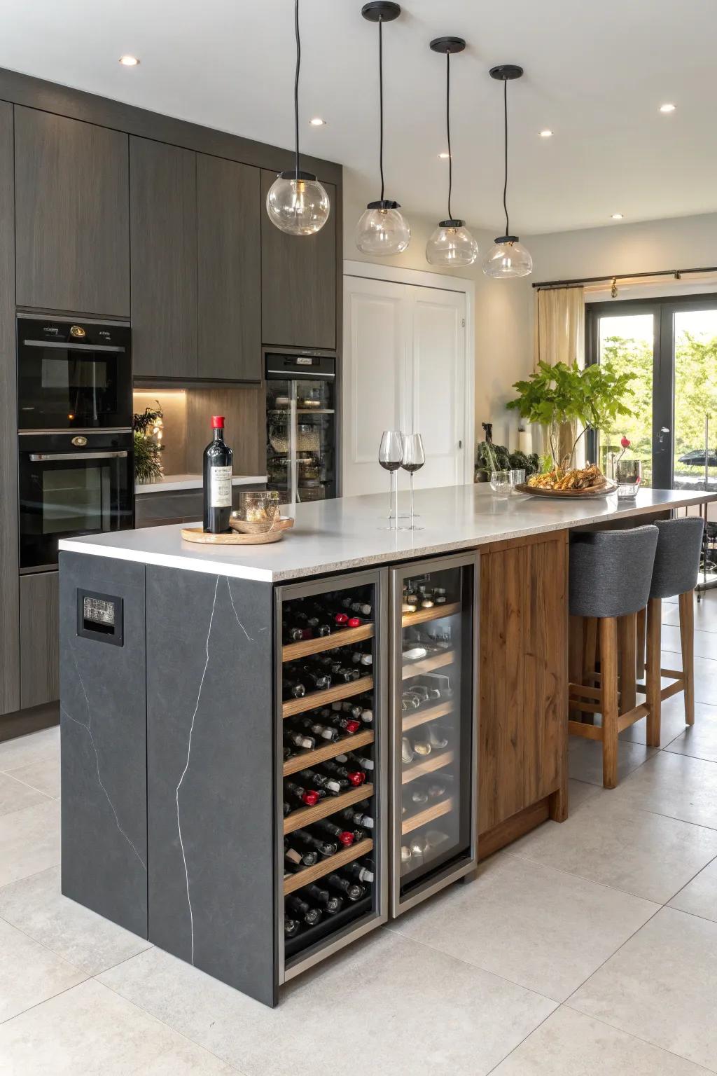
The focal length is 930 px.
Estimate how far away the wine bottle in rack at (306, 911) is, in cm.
217.0
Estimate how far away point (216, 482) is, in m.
2.39
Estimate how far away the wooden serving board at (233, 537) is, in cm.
236.3
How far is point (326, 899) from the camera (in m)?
2.23
